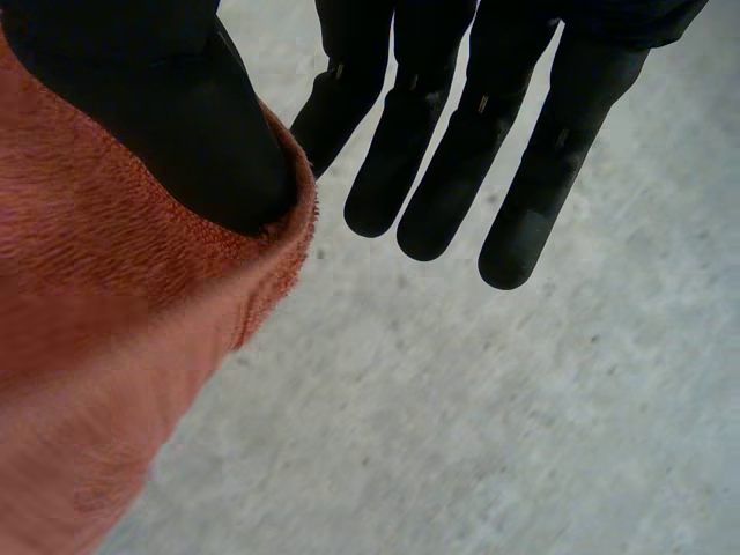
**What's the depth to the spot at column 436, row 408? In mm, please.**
Roughly 563mm from the viewpoint.

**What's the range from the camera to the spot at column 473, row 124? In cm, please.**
It's roughly 12.9cm from the lens.

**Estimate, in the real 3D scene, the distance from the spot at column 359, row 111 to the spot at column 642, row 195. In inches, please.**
It comes to 28.9in.

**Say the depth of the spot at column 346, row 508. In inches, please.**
Maybe 20.1in.

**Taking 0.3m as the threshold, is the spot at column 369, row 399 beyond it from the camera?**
yes

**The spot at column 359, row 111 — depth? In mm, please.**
The depth is 137mm.

